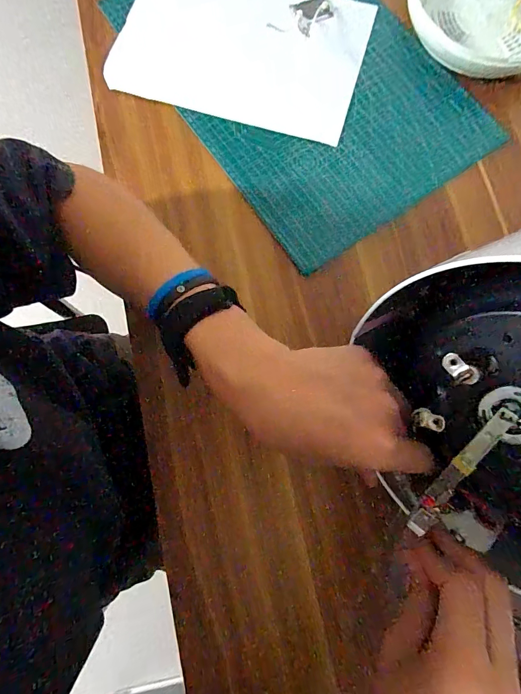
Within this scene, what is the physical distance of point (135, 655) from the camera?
2.973 ft

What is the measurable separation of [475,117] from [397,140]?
0.100 metres

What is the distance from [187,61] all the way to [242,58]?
73 mm

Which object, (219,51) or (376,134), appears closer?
(376,134)

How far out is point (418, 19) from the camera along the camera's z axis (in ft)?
1.364

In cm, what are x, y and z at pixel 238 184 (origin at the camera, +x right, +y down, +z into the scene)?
(-2.4, -18.0, 41.2)

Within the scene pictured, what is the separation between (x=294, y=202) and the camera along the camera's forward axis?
0.410 meters

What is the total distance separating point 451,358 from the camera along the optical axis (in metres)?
0.227

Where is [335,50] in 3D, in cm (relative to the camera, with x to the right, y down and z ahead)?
(10.0, -39.0, 48.7)

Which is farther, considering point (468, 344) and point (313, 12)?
point (313, 12)

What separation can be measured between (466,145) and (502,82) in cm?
9.1

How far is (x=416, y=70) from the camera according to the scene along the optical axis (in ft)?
1.431

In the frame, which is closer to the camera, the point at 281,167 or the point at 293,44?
the point at 281,167

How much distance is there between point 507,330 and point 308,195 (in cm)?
27.6

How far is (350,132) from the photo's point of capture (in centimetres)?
42.0

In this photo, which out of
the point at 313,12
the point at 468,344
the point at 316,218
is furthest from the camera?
the point at 313,12

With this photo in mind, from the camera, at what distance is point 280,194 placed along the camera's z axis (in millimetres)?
410

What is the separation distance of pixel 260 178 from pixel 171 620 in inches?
42.65

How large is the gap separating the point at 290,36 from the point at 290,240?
28.1 centimetres

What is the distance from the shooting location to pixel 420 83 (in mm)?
436

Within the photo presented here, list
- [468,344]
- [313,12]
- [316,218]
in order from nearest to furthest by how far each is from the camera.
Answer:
[468,344]
[316,218]
[313,12]

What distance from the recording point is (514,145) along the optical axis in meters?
0.423

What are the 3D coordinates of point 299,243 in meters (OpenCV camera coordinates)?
(0.043, -0.112, 0.401)
